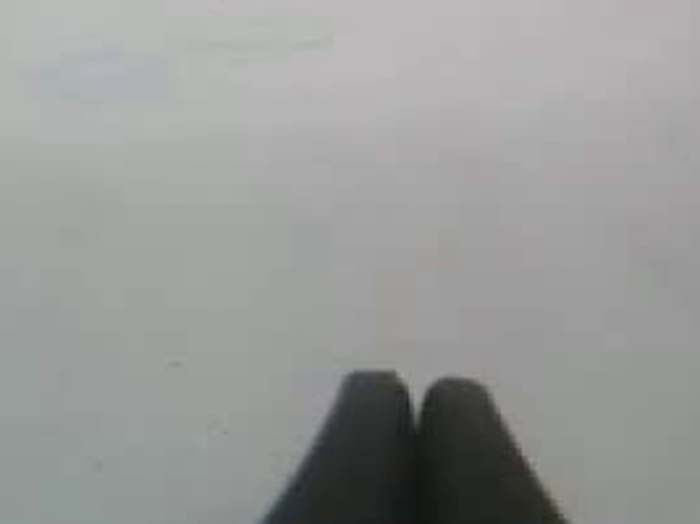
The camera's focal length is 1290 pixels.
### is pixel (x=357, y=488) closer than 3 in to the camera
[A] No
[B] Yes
[A] No

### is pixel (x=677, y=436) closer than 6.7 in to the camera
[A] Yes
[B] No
[B] No

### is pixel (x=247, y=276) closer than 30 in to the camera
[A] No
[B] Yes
[B] Yes

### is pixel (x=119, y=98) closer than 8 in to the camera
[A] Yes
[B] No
[B] No

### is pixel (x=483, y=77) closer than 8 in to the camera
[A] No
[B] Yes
[A] No

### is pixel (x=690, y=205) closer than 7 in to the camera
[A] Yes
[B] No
[B] No

